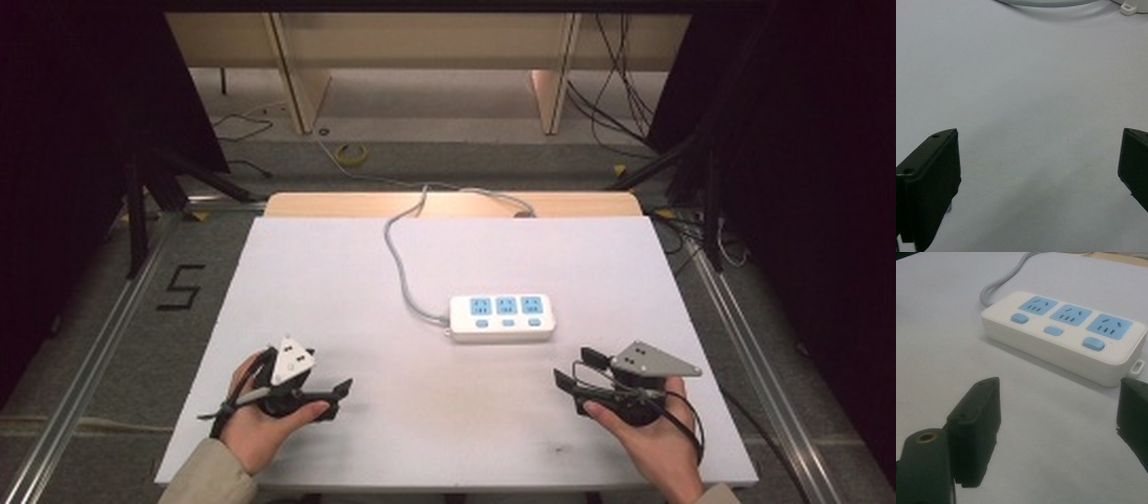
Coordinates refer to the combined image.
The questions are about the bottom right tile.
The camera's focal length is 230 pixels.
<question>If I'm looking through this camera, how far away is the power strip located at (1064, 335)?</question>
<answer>approx. 0.212 m</answer>
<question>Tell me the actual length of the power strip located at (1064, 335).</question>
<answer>approx. 0.165 m</answer>
